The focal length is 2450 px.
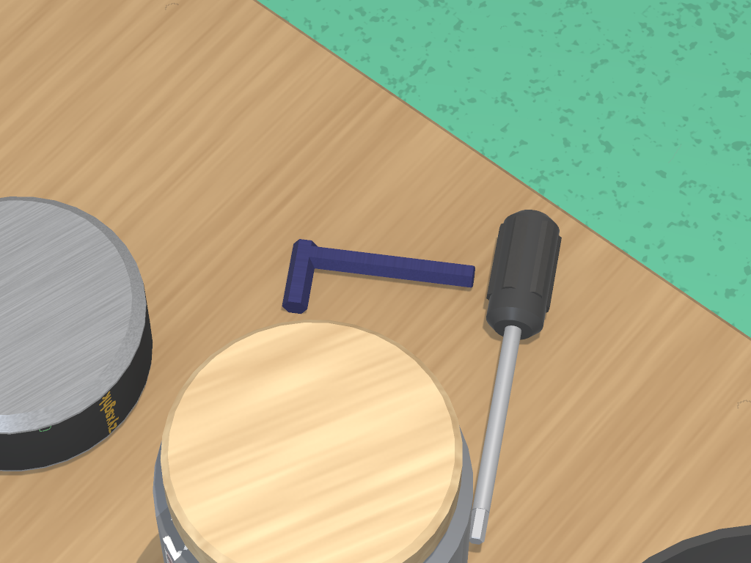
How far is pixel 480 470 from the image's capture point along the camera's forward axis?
0.761 meters

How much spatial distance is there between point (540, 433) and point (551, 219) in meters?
0.072

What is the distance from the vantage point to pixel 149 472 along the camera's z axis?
2.535 ft

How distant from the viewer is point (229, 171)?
32.66 inches

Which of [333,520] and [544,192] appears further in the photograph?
[544,192]

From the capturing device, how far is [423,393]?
0.630 m

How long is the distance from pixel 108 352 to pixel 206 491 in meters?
0.148

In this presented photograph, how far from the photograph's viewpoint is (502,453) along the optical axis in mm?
776

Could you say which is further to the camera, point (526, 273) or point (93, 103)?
point (93, 103)

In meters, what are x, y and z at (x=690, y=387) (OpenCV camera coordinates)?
(0.101, 0.034, 0.788)

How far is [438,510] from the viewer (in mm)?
613

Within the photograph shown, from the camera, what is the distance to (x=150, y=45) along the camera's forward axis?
0.856m

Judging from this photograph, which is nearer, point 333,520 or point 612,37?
point 333,520

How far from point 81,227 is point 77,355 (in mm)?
46

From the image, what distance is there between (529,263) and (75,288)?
14.5 cm

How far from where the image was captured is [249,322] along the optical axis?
2.625ft

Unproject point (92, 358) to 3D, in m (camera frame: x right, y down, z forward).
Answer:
(-0.087, 0.024, 0.753)
